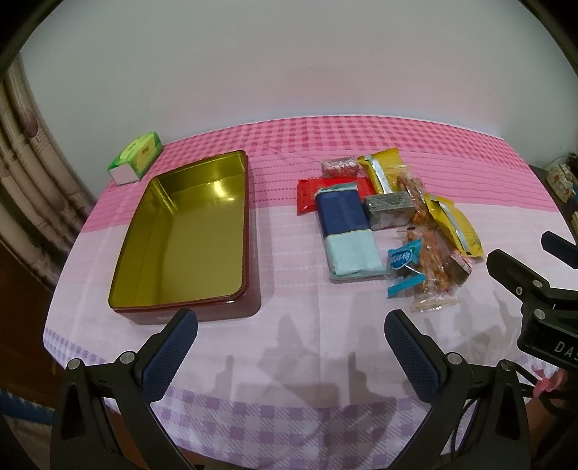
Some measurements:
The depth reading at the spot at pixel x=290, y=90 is 40.5 cm.
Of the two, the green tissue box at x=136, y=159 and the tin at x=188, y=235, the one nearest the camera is the tin.
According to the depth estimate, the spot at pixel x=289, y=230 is 26.6 cm from the camera.
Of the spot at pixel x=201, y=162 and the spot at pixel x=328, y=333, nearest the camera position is the spot at pixel x=328, y=333.
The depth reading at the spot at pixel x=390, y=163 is 28.3 cm.
